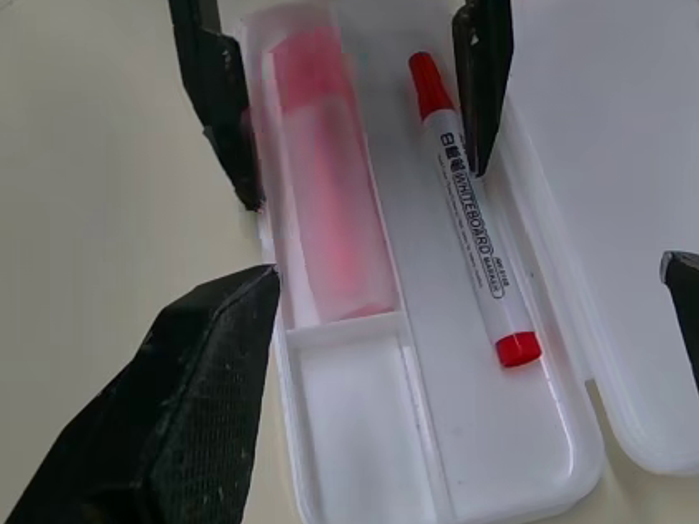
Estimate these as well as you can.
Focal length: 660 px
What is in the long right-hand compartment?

It is a whiteboard marker.

What is the direct line distance between the point near x=325, y=204 and the red-capped white marker near x=476, y=226? Tell me briefly.

The distance is about 0.051 m.

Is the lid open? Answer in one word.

Yes

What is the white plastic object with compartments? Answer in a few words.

a hinged pencil case

Identify the one closer to the camera: point x=247, y=367 or point x=318, y=241. Tell me briefly.

Point x=247, y=367 sits closer.

how much behind the white hinged plastic case near x=688, y=115 is the point near x=325, y=204
Tell me briefly.

Around 0.045 m, I think.

Judging from the image, how far is point x=593, y=388 from the white hinged plastic case near x=688, y=115? Tell me briefly.

Around 0.086 m, point to point.

